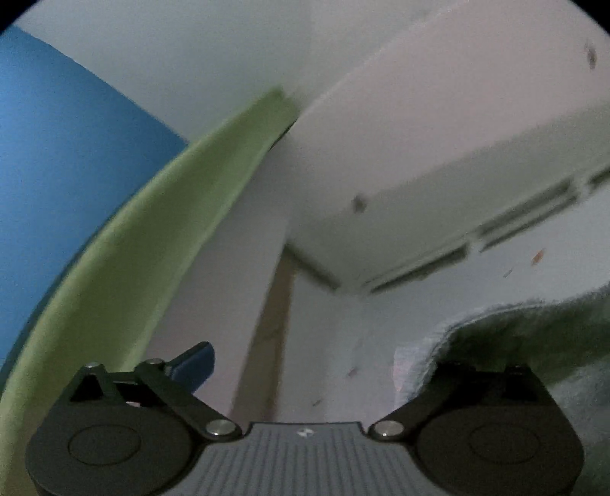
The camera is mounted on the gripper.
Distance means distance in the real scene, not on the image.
For the log: distance between pixel (395, 59) and pixel (437, 247)? -> 27.8 in
Tell me if pixel (122, 69) is beyond 60 in from the camera. -> nope
Which of pixel (427, 273) and pixel (395, 59) is the camera farther from? -> pixel (427, 273)
Guess how far pixel (422, 148) is from the lens. -> 30.7 in
whats closer to the camera pixel (318, 263) or pixel (262, 55) -> pixel (262, 55)
